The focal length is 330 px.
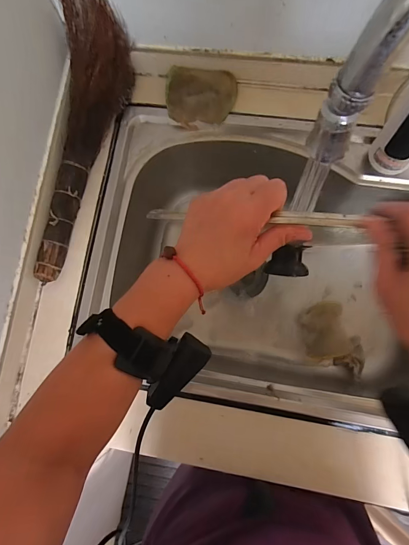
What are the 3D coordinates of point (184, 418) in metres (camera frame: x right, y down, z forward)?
(-0.028, 0.203, 0.445)

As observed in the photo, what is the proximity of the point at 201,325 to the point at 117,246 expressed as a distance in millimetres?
219

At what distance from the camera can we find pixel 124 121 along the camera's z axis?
54.7cm

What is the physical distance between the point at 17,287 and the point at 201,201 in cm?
32.5

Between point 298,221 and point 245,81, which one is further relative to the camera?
point 245,81

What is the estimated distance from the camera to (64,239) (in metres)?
0.507

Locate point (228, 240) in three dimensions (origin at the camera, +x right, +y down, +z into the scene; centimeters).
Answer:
(2.0, -2.6, 27.2)

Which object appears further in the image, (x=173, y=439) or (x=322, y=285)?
(x=322, y=285)

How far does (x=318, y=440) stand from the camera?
436 millimetres

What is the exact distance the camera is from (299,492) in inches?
16.60

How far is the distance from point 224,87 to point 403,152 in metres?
0.275

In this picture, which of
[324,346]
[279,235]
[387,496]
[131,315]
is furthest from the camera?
[324,346]

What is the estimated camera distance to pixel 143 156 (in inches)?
21.52

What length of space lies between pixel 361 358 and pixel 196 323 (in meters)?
0.311

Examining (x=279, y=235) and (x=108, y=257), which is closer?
(x=279, y=235)

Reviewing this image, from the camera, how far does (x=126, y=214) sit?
53.7cm

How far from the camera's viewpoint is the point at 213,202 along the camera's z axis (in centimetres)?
28.7

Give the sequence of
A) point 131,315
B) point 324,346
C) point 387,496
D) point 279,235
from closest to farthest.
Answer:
point 131,315 → point 279,235 → point 387,496 → point 324,346

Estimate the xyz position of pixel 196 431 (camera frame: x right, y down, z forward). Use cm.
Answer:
(-1.1, 21.9, 43.9)

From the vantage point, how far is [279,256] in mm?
478

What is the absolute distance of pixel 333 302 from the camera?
0.632m

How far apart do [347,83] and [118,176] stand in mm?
415

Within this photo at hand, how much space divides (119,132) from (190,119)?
0.115 metres
